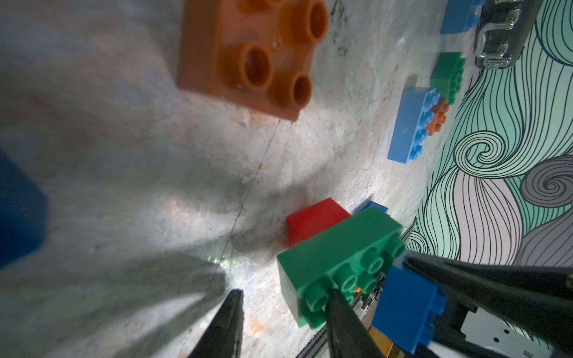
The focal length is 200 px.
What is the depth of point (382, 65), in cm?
14.1
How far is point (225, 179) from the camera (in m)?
0.078
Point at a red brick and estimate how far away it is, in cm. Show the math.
Location: (312, 220)
Endpoints: (286, 233), (340, 205)
Span in pixels = √((340 - 286)² + (233 - 205)²) = 61 px
Actual span ≈ 4.0 cm
Distance = focal length × actual span / span in pixels = 200 × 4.0 / 61 = 13.1 cm
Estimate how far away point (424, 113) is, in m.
0.192
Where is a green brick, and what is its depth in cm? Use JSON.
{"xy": [335, 251], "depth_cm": 9.7}
